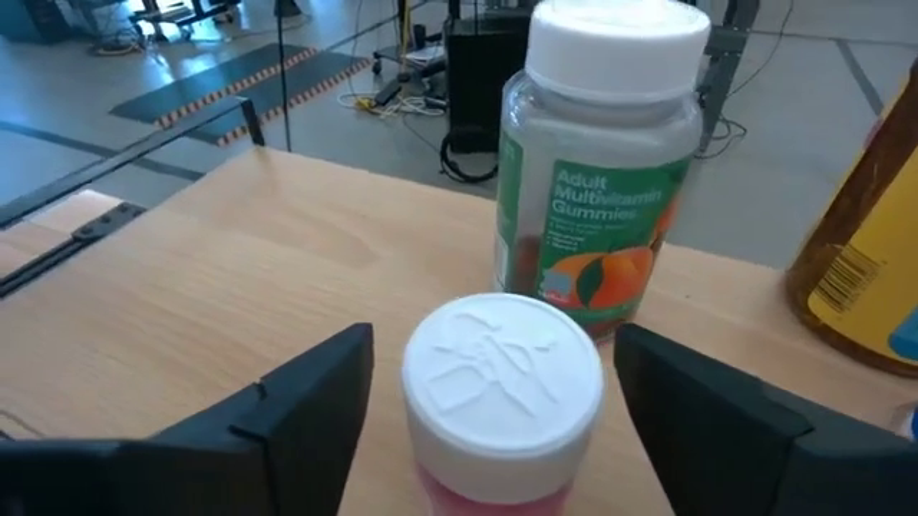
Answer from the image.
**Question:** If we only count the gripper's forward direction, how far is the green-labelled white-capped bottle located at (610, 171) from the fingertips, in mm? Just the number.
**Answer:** 37

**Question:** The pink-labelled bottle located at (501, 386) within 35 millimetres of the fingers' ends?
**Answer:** Yes.

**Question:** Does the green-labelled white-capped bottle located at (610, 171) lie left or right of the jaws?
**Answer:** right

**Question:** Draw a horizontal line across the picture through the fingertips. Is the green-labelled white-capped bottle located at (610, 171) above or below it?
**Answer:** Above.

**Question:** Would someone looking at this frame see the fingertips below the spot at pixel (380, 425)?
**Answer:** No.

